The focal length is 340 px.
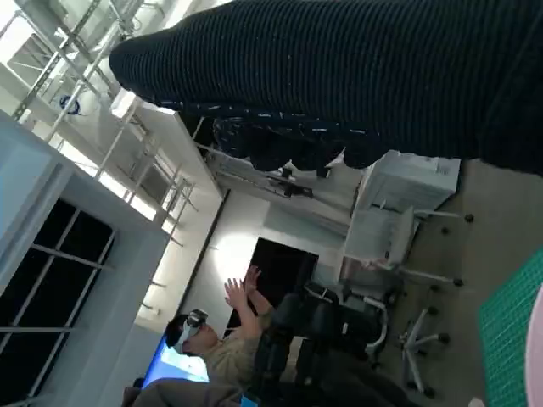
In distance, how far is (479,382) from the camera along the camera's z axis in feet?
4.910

